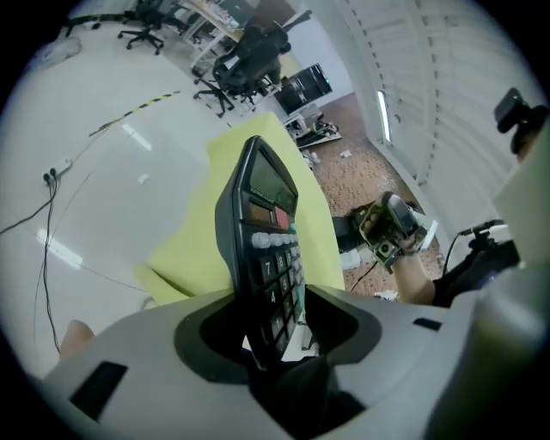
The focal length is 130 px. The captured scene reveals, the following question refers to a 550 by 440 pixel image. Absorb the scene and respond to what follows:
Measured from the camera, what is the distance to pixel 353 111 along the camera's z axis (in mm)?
4073

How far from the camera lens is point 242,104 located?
1.861 meters

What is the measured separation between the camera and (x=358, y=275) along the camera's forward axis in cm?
204.6

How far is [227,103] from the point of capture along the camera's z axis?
142.7cm

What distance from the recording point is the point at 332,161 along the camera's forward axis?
367.4 centimetres

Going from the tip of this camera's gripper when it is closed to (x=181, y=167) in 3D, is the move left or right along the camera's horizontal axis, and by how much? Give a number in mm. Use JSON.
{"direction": "left", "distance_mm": 691}

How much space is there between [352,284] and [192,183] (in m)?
2.758

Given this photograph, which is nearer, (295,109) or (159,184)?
(159,184)

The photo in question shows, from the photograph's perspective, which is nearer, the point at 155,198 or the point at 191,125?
the point at 155,198

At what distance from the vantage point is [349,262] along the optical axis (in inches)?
78.51

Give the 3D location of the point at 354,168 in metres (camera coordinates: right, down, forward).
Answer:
(2.164, -1.416, 3.135)

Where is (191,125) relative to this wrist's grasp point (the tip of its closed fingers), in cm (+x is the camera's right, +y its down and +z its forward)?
(-77.8, -92.2, 79.6)

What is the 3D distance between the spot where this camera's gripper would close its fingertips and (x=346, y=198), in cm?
333.7

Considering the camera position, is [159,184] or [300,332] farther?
[300,332]

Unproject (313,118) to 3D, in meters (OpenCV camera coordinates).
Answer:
(1.754, -4.794, 5.069)

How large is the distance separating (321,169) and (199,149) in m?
3.650

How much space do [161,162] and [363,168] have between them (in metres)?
4.017

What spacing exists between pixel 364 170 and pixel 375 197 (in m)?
0.918

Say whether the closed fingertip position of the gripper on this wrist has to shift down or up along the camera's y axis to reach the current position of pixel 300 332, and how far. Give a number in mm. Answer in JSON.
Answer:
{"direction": "down", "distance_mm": 1353}

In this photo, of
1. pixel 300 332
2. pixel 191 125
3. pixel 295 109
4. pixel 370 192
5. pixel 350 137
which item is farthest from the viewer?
pixel 295 109

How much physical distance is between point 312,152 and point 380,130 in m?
2.329

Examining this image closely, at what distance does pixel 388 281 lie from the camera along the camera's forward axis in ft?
5.559

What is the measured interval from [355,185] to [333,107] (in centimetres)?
513.7

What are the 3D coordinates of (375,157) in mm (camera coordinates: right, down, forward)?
(2762, -1729, 2871)

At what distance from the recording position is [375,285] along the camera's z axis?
179.5 centimetres

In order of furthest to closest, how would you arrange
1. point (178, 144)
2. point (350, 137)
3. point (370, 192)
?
point (350, 137)
point (370, 192)
point (178, 144)

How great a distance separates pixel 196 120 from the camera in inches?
37.79
